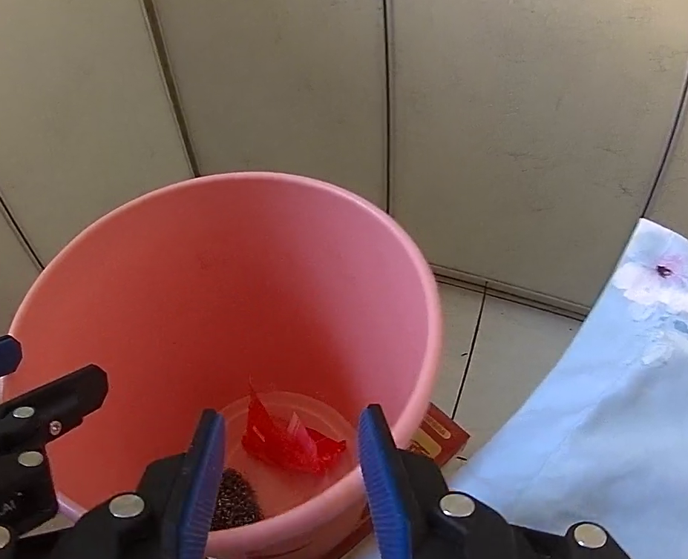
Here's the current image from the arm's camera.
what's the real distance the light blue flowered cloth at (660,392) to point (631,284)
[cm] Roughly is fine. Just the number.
7
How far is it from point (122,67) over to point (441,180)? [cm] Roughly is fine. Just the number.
52
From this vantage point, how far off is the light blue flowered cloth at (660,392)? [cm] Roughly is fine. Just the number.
17
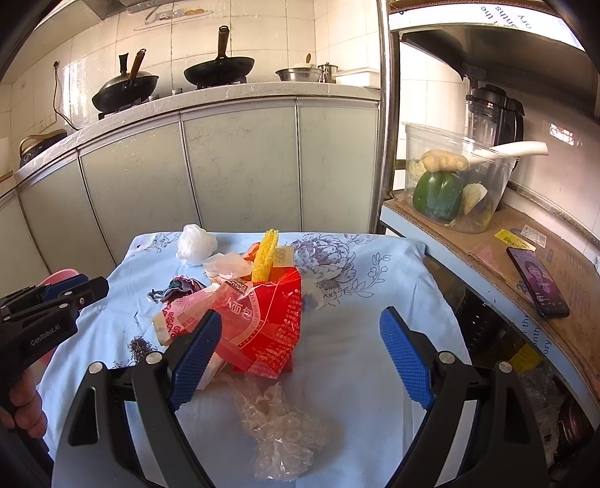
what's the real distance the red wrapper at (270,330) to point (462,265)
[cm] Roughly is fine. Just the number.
29
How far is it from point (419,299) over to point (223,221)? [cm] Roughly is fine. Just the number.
73
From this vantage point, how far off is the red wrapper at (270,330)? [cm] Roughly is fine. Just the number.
18
